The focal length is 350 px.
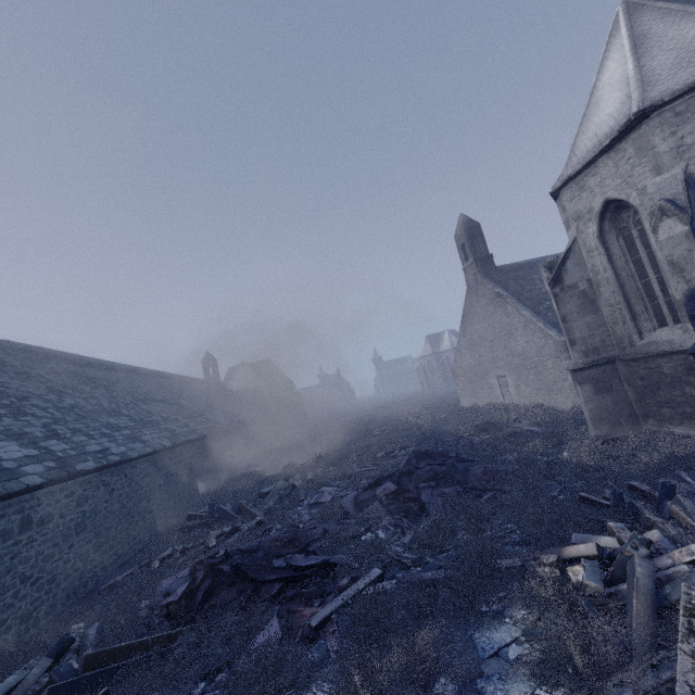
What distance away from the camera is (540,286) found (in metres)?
20.6

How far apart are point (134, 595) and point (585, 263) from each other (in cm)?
1334

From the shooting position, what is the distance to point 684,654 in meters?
2.87

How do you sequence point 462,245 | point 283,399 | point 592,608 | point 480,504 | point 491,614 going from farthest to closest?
1. point 283,399
2. point 462,245
3. point 480,504
4. point 491,614
5. point 592,608

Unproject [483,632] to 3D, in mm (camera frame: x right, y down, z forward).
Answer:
(1583, 3310, 4035)

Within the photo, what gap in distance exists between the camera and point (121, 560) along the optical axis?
994 cm

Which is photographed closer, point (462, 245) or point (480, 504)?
point (480, 504)

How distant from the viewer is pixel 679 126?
7406 millimetres

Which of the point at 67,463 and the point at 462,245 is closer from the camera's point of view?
the point at 67,463

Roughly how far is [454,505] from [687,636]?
4525 mm

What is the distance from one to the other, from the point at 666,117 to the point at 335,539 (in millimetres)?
11390

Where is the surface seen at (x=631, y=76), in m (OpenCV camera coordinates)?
(7.07, -6.75, 8.66)

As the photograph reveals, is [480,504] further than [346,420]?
No

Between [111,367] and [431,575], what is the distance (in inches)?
953

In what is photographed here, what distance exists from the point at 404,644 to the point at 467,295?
74.9ft

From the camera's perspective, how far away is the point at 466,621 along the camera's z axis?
14.1ft

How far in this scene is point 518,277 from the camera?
2177 cm

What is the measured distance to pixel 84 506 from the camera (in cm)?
900

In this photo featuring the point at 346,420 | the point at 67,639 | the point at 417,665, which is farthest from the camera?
the point at 346,420

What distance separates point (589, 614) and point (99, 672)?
18.9 ft

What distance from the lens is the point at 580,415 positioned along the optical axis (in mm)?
13578

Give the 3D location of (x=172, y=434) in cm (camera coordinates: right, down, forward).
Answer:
(-790, 394, 1566)

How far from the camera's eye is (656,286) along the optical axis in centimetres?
876
